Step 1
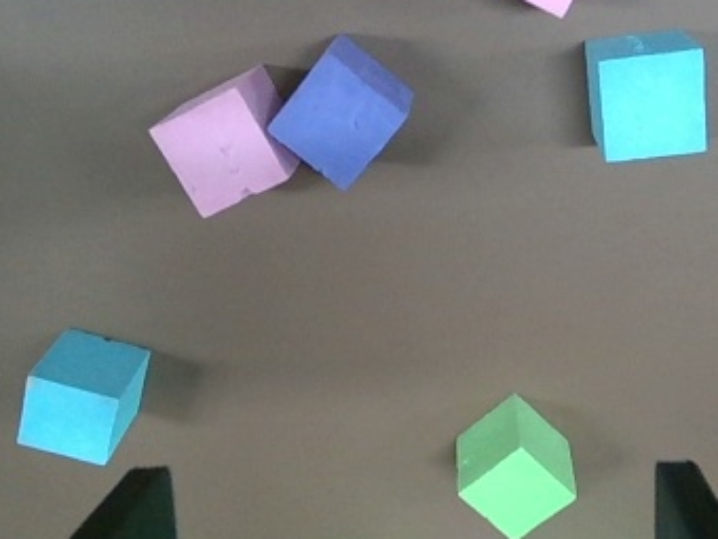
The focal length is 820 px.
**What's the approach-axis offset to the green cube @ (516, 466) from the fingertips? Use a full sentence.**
The green cube @ (516, 466) lies ahead of the gripper tips, along the gripper axis, by 371 millimeters.

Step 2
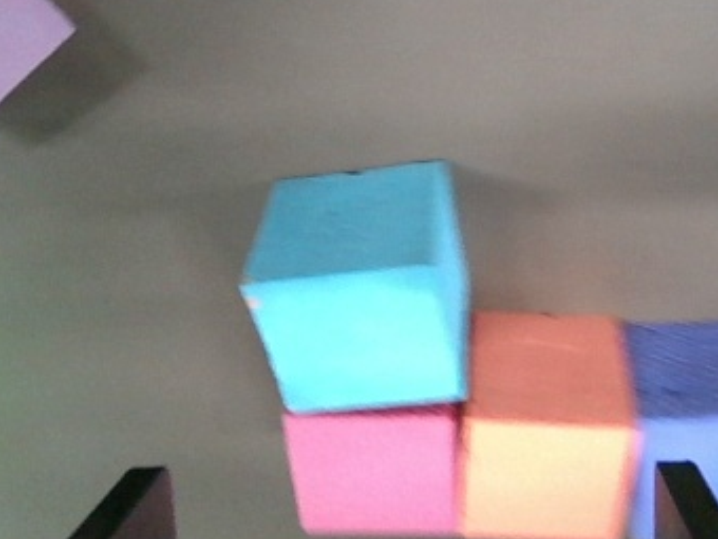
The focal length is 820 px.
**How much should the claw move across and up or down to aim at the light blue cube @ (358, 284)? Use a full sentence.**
To face the light blue cube @ (358, 284) head-on, the hand should translate 23 millimeters left and 17 millimeters up.

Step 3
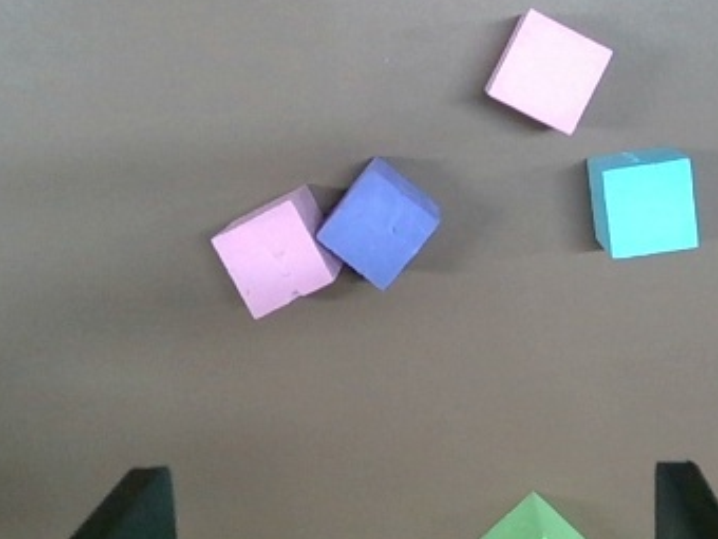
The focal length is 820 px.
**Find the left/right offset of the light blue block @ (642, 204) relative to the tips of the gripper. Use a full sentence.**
The left/right displacement of the light blue block @ (642, 204) relative to the tool tip is 126 millimeters right.

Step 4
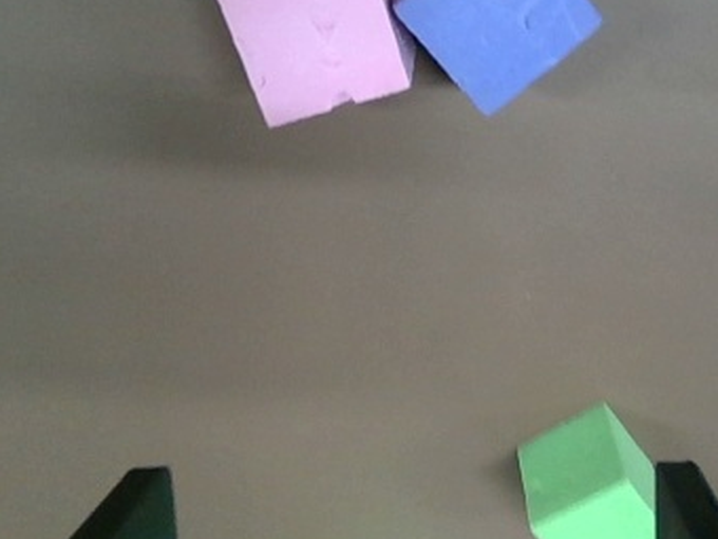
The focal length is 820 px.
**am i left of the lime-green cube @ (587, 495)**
yes

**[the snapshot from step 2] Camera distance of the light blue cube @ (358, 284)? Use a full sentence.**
The estimated depth of the light blue cube @ (358, 284) from the camera is 248 millimeters.

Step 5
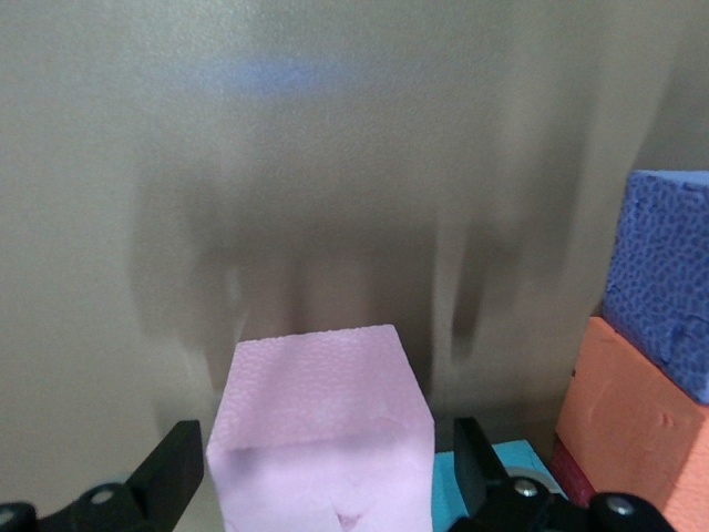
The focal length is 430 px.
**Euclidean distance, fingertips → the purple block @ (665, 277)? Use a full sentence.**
The separation between the fingertips and the purple block @ (665, 277) measures 128 millimeters.

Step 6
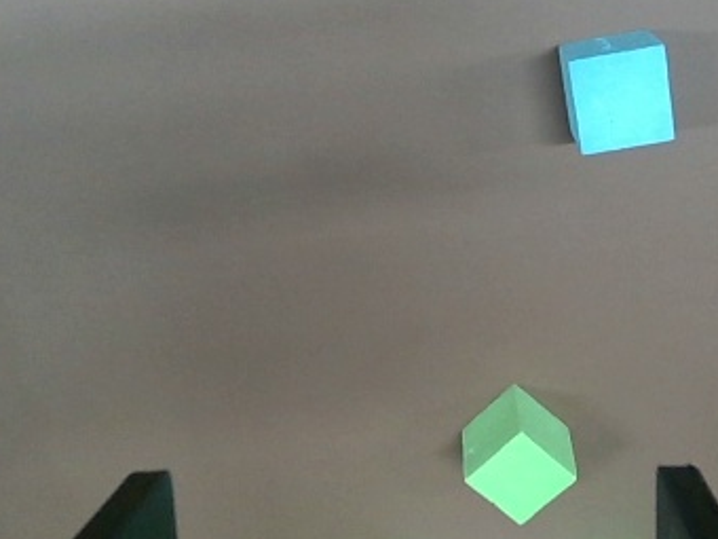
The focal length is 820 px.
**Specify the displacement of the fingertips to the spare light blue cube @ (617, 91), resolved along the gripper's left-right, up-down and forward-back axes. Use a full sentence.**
For the tool tip to get to the spare light blue cube @ (617, 91), move it 102 millimeters right, 72 millimeters up and 339 millimeters forward.

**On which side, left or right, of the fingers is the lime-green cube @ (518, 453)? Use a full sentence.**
To reach the lime-green cube @ (518, 453), the hand has to go right.

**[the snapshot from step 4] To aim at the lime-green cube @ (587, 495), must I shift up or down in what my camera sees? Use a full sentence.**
To aim directly at the lime-green cube @ (587, 495), the end effector must shift, in its own camera frame, down.

